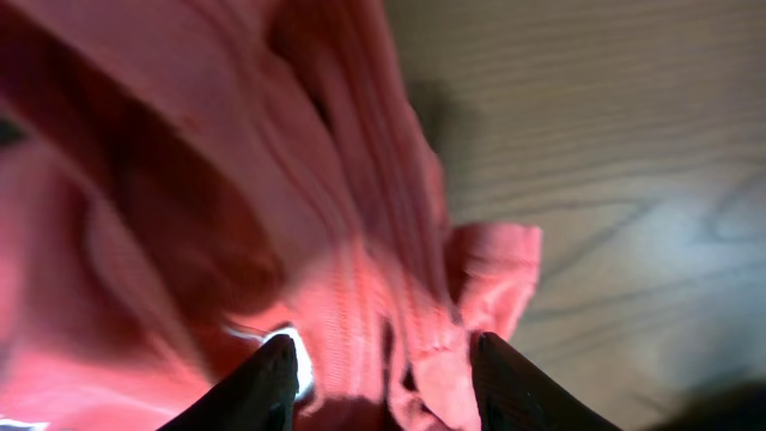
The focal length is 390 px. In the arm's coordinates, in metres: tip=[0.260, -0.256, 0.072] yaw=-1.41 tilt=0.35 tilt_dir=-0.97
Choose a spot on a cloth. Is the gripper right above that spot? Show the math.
Cloth: pixel (222, 195)
Going straight down, the gripper lands at: (364, 319)
Offset right in the image ≈ -0.035 m
Offset up in the image ≈ 0.032 m
Image right, in the arm's axes = (cos(yaw), sin(yaw)) = (cos(-1.41), sin(-1.41)) = (0.160, -0.987)
Image up, in the arm's axes = (-sin(yaw), cos(yaw)) = (0.987, 0.160)
Move = offset right * image right + offset up * image up = -0.035 * (0.160, -0.987) + 0.032 * (0.987, 0.160) = (0.026, 0.040) m
New position = tip + move = (0.260, -0.256) + (0.026, 0.040) = (0.286, -0.216) m
Distance to move = sqrt(0.026^2 + 0.040^2) = 0.048 m
Lined up (within 0.02 m)? 0.048 >= 0.02, so no
